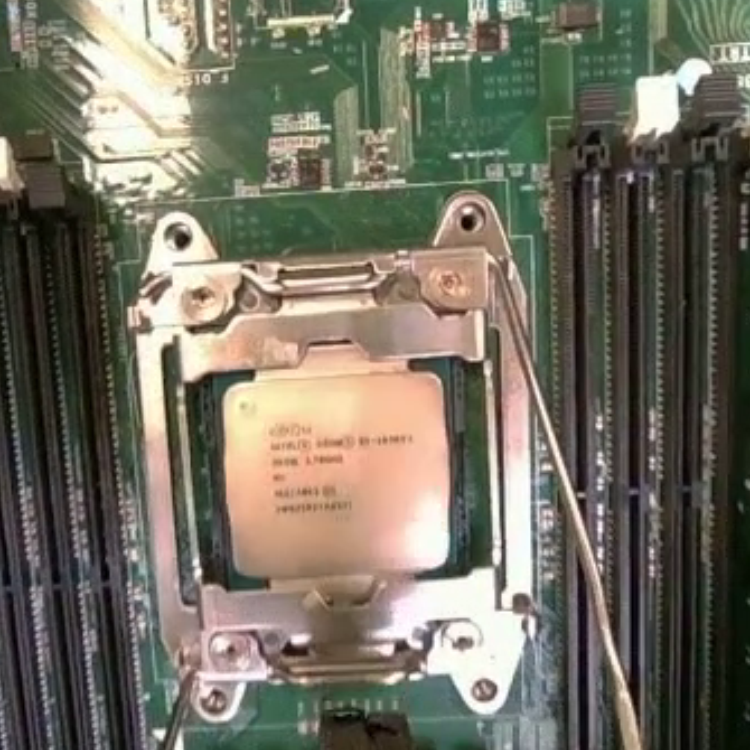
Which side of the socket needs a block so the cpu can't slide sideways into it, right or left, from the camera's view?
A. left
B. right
B
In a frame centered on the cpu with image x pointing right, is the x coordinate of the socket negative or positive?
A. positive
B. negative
B
